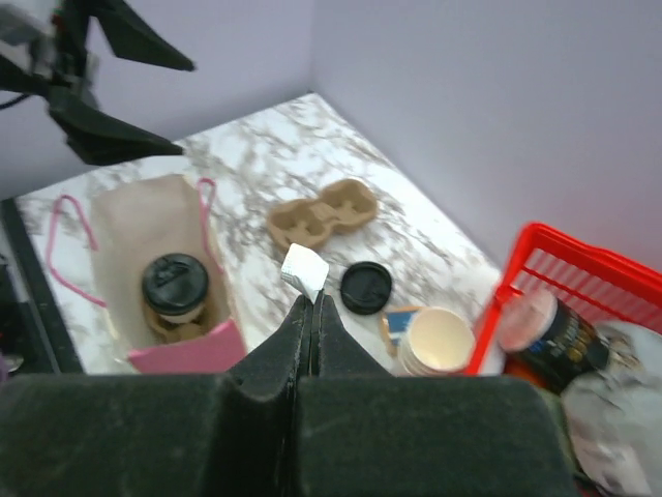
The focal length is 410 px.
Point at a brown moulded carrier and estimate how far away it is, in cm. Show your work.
Pixel: (304, 222)
Opposite edges: (272, 238), (374, 196)
Size in pixels = sqrt((374 - 272)^2 + (238 - 196)^2) = 110 px
Actual size ≈ 21.5 cm
Depth = focal length * actual size / size in pixels = 410 * 21.5 / 110 = 80.1 cm
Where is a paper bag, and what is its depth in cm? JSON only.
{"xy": [148, 220], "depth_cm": 53.1}
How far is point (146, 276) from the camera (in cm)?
53.9
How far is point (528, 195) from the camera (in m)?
0.684
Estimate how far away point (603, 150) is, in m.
0.550
